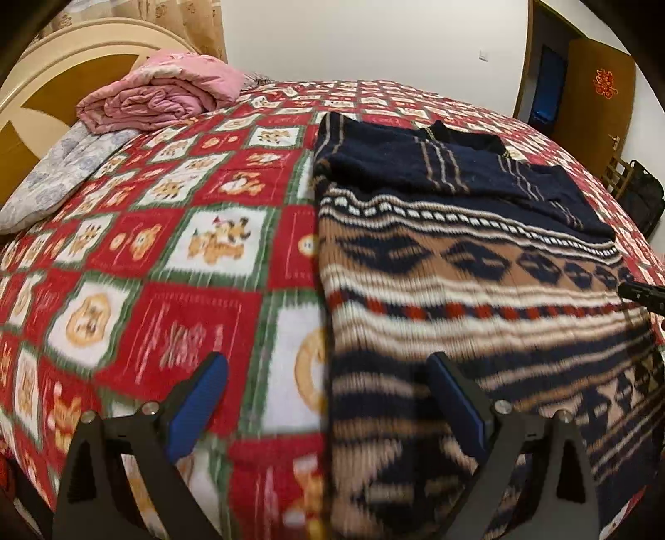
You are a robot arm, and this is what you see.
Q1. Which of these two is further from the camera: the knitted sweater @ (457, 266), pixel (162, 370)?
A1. knitted sweater @ (457, 266)

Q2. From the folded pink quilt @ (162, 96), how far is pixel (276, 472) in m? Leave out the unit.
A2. 0.777

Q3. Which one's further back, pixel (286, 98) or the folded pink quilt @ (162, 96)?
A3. pixel (286, 98)

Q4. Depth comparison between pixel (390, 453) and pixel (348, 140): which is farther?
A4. pixel (348, 140)

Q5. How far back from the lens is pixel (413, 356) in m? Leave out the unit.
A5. 0.113

